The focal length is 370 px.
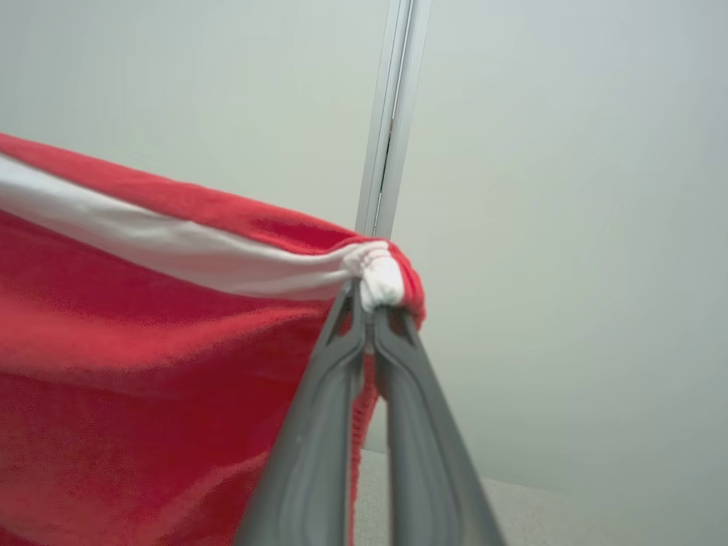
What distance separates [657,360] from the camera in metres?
0.624

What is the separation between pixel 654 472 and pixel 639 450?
0.178ft

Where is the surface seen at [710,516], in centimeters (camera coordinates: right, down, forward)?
(65.3, 46.2, 64.1)

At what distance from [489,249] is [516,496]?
390 millimetres

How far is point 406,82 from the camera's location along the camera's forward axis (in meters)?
0.646

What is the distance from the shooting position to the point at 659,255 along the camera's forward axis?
0.598 meters

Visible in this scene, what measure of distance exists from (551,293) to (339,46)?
586 mm

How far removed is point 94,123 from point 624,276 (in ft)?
3.517

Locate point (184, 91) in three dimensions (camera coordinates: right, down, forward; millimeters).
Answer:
(-351, -357, 725)

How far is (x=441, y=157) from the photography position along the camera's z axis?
65.3 centimetres

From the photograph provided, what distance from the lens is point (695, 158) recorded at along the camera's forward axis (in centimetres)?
56.3

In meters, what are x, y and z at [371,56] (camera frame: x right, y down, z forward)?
(0.013, -0.388, 0.653)

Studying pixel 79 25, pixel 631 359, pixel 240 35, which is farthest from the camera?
pixel 79 25

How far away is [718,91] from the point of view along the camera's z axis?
1.772 feet

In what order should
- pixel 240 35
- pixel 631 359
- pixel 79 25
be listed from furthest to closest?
pixel 79 25
pixel 240 35
pixel 631 359

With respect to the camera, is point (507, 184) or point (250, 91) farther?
point (250, 91)

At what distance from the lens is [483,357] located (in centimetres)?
69.3

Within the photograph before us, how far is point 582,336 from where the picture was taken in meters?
0.647

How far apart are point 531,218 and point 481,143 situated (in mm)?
158

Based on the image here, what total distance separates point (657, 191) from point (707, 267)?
155 millimetres

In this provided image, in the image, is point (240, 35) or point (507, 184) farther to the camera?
point (240, 35)

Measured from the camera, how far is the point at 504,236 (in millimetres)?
650
